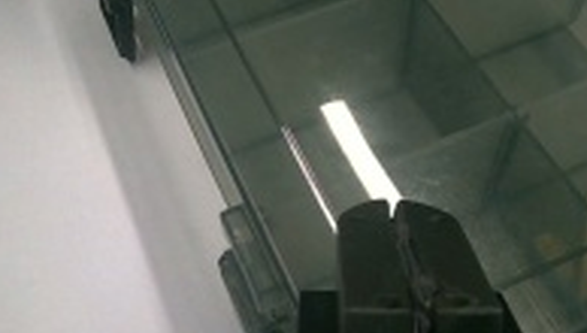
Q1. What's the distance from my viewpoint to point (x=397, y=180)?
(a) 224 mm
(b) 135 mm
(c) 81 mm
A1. (b)

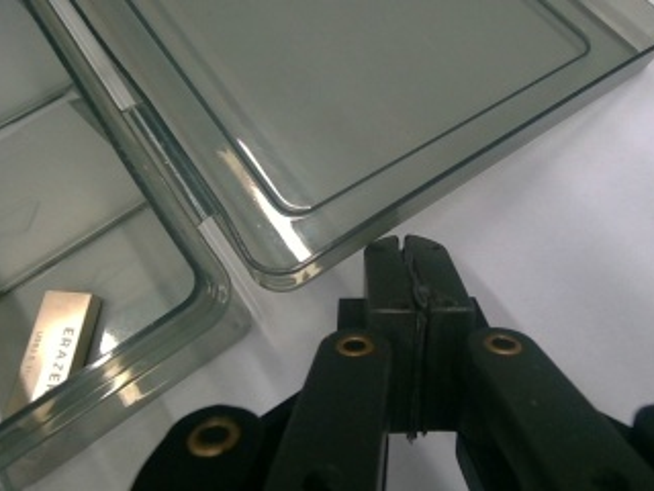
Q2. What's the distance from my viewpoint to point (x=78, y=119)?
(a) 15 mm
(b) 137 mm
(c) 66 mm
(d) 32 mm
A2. (b)

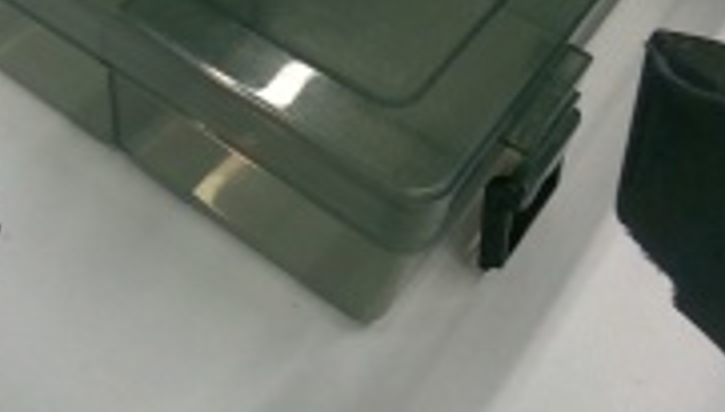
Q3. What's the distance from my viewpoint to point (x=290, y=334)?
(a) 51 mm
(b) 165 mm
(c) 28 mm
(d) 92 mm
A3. (b)

